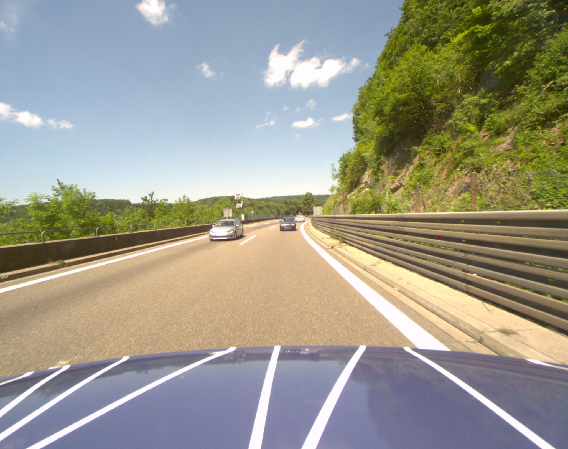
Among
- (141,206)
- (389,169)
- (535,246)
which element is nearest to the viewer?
(535,246)

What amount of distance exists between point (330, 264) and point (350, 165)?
41.9 m

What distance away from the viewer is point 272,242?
1569 cm

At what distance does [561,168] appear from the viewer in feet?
20.0

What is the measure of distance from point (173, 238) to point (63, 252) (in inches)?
354

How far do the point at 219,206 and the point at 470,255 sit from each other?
176 ft

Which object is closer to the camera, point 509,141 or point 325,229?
point 509,141

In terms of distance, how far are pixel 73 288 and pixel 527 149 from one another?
14.2 m

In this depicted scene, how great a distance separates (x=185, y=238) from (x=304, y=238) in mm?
8981

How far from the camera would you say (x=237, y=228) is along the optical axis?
58.2ft

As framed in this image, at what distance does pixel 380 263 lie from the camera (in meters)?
7.85

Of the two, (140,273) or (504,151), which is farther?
(504,151)

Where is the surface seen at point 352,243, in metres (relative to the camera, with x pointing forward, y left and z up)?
(10.71, -2.87, -0.78)

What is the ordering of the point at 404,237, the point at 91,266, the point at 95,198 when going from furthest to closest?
the point at 95,198
the point at 91,266
the point at 404,237

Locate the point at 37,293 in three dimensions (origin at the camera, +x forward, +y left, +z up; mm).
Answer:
(5939, 5932, -1654)

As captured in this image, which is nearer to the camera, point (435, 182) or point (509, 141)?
point (509, 141)

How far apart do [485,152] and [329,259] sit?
6.77 m

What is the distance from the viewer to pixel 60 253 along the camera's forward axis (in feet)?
29.2

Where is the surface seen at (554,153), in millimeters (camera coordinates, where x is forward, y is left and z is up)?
(7066, -7376, 1943)

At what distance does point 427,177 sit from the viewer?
1405cm

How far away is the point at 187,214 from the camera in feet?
116

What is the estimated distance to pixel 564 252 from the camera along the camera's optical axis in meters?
2.62

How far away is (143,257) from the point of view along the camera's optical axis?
1115cm
